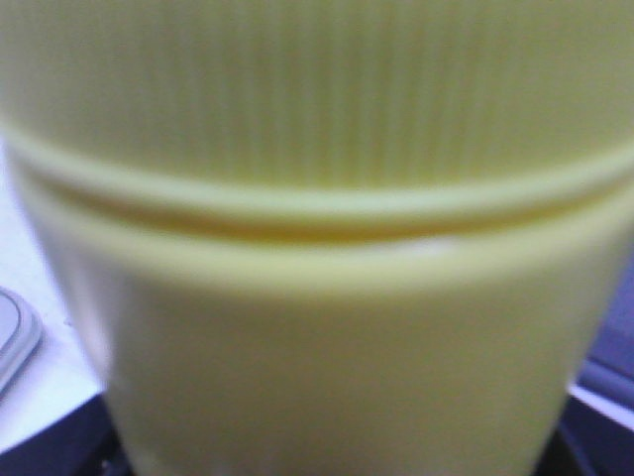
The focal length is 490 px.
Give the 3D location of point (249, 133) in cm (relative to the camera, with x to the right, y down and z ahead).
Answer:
(-0.9, -1.3, 6.9)

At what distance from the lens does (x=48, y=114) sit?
0.148 meters

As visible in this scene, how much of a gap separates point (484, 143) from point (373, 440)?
0.048 m

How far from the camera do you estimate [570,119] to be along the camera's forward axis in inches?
3.45

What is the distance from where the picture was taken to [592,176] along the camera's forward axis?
0.497 ft

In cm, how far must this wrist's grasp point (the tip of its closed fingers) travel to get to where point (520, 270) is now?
7.2

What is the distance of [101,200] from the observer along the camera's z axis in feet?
0.290

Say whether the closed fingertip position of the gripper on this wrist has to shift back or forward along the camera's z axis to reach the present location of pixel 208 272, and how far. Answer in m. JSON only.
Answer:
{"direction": "back", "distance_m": 0.030}

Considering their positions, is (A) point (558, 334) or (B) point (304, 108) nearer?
(B) point (304, 108)

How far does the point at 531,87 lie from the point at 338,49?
3.1 centimetres

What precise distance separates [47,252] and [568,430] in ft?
0.404

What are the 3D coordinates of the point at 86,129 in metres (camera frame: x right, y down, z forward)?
(-0.039, -0.017, 0.084)

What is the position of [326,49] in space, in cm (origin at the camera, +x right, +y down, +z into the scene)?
(0.2, -2.4, 6.5)

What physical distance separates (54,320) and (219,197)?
0.289m

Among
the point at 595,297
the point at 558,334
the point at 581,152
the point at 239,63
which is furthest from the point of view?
the point at 595,297

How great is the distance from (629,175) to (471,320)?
65mm

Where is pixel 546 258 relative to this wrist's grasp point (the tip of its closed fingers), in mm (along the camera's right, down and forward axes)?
(77, -21, 52)

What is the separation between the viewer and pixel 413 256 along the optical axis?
0.325 feet

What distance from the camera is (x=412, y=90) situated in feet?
0.232

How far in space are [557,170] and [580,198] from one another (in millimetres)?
40

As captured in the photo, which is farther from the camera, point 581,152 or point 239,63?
point 581,152

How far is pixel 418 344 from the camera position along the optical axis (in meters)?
0.073

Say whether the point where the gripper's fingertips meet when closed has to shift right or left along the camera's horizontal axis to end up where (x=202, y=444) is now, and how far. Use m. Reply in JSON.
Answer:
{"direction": "left", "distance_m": 0.019}

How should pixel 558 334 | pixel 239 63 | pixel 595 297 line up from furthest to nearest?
1. pixel 595 297
2. pixel 558 334
3. pixel 239 63

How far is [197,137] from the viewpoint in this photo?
0.071m

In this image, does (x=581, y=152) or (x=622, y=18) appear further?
(x=581, y=152)

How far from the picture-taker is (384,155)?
0.072 meters
